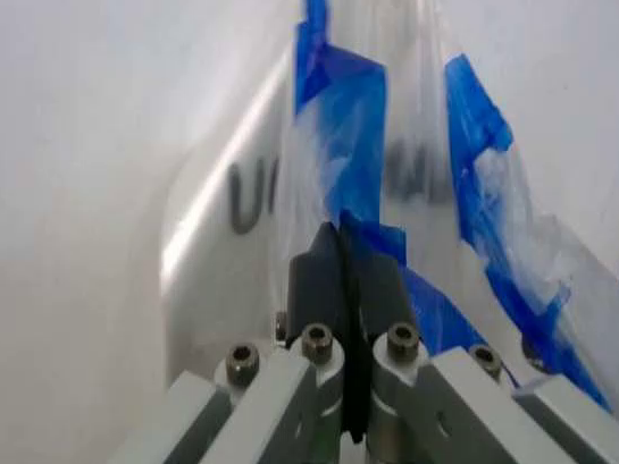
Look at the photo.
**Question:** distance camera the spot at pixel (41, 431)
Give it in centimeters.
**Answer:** ~25.1 cm

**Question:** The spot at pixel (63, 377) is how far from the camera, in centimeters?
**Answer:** ~24.6 cm

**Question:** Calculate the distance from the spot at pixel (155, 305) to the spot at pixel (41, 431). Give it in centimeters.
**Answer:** ~10.4 cm

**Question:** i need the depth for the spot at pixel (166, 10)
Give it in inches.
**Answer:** ~8.0 in

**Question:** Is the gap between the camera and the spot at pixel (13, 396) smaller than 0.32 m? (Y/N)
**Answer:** Y

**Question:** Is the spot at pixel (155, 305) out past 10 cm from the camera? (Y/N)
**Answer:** Y

